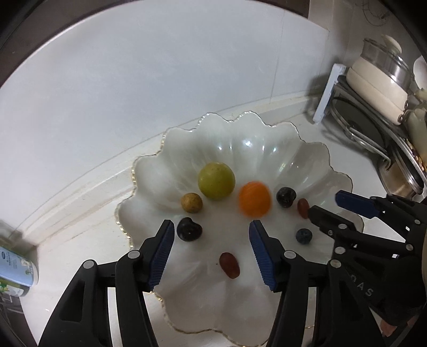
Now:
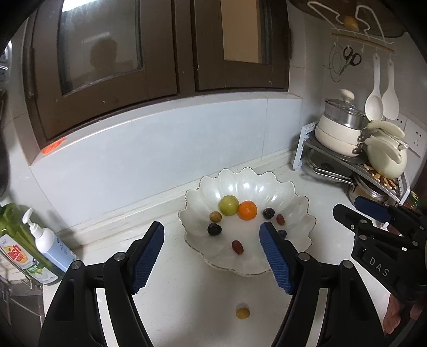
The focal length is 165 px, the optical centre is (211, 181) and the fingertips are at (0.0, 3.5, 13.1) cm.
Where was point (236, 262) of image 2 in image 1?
[227, 303]
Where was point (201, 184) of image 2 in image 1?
[165, 143]
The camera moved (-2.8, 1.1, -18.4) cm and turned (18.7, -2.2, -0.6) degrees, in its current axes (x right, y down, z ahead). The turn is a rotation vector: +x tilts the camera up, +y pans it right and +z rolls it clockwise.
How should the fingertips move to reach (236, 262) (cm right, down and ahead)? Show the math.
In image 1: (227, 303)
Lens distortion: large, but it has little effect on this depth
Corrected for the turn = (227, 303) rotated by (-18.7, 2.2, 0.6) degrees = (239, 420)
Disparity in y = 420 - 262 = 158 px
Pixels from centre = 420 - 181 = 239 px
Depth = (focal length · move down - pixels from centre · move ahead) / disparity = (165 · 1.1 - 239 · (-18.4)) / 158 = (181.5 - (-4397.6)) / 158 = 4579.1 / 158 = 29.0 cm
Right of the camera ≈ 4.8 cm
Down from the camera ≈ 15.8 cm
Offset = (right, down, depth) - fingertips = (4.8, 15.8, 29.0) - (0.0, 3.5, 13.1) = (4.8, 12.3, 15.9) cm
Would the fingertips close on that exact spot? no
